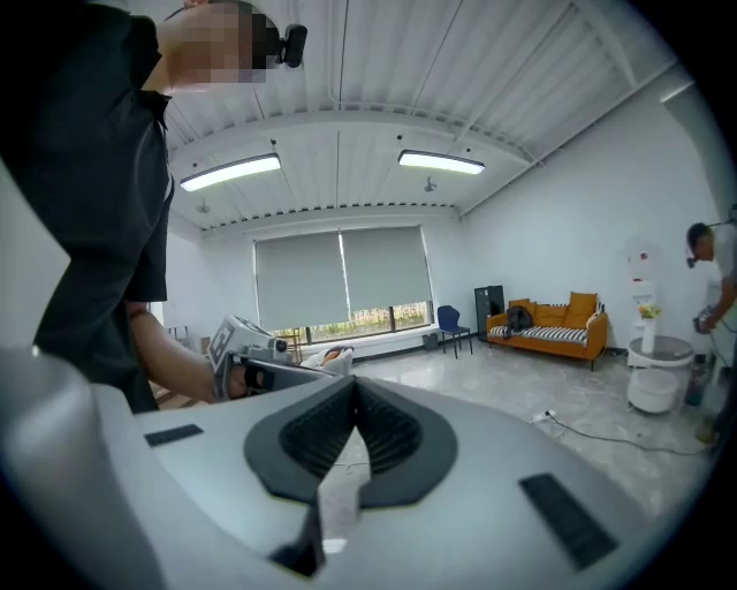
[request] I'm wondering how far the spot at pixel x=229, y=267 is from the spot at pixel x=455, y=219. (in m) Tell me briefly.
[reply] The spot at pixel x=455, y=219 and the spot at pixel x=229, y=267 are 5.020 meters apart.
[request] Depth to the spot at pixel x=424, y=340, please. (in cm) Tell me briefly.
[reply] The spot at pixel x=424, y=340 lies at roughly 328.7 centimeters from the camera.
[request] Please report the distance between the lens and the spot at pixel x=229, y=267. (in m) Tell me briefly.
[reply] The estimated depth of the spot at pixel x=229, y=267 from the camera is 2.898 meters.
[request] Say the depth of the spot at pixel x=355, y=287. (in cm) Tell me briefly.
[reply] In this image, the depth of the spot at pixel x=355, y=287 is roughly 337.3 centimeters.
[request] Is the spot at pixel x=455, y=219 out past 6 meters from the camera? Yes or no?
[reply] No
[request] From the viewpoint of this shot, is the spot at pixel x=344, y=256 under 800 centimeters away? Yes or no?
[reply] Yes
